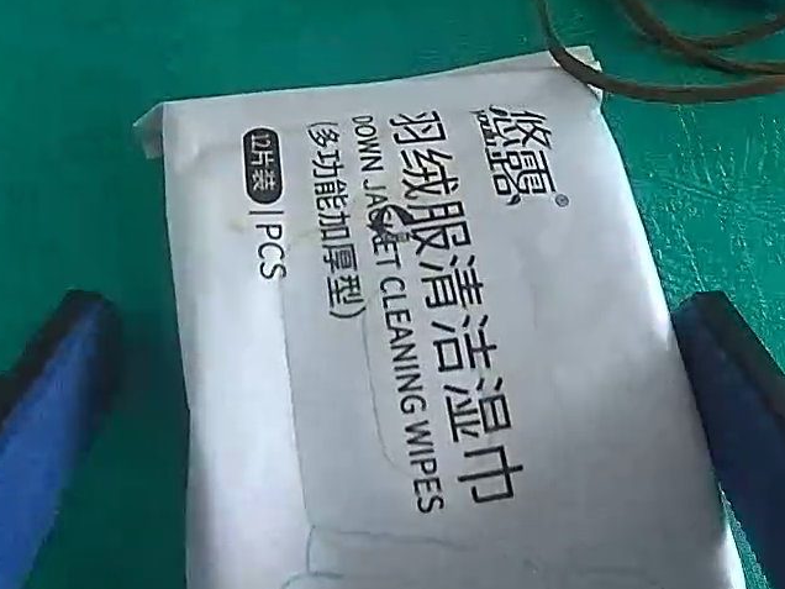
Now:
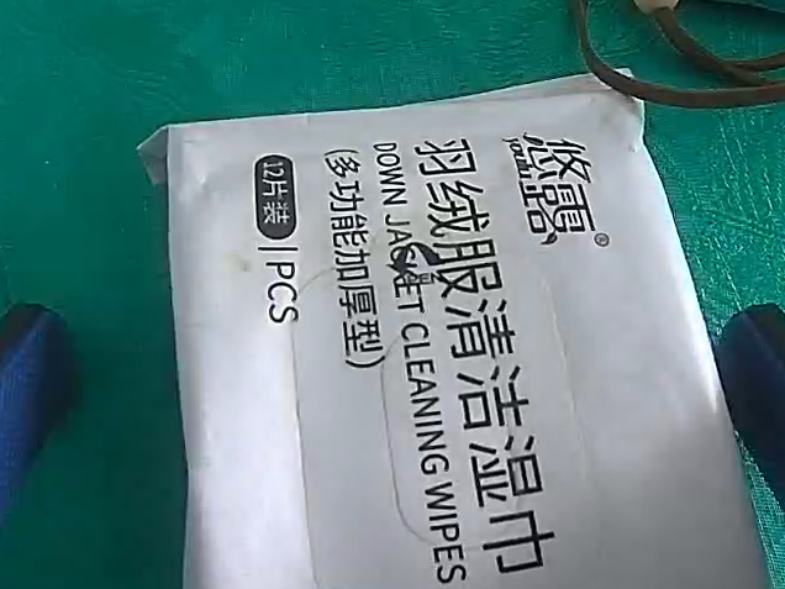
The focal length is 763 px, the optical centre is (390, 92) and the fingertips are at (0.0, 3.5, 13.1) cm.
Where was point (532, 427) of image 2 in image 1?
[500, 369]
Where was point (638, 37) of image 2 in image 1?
[600, 14]
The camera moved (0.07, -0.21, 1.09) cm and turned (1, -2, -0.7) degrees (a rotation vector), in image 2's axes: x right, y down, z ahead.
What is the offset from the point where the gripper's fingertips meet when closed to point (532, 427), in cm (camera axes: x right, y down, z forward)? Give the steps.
Same point in image 1: (500, 369)
Lens distortion: too large to triangulate
Estimated depth ≈ 8.6 cm
Right of the camera ≈ 1.7 cm
Down from the camera ≈ 4.1 cm
From the fingertips = (right, down, depth) - fingertips = (1.7, 4.1, 8.6) - (0.0, 3.5, 13.1) = (1.7, 0.6, -4.5) cm
Would the fingertips close on that exact spot? maybe
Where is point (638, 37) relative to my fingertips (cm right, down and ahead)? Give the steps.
Same point in image 1: (600, 14)
Lens distortion: too large to triangulate
Estimated depth ≈ 14.8 cm
Right of the camera ≈ 5.0 cm
Down from the camera ≈ -1.1 cm
From the fingertips = (right, down, depth) - fingertips = (5.0, -1.1, 14.8) - (0.0, 3.5, 13.1) = (5.0, -4.6, 1.7) cm
Would the fingertips close on that exact spot? no
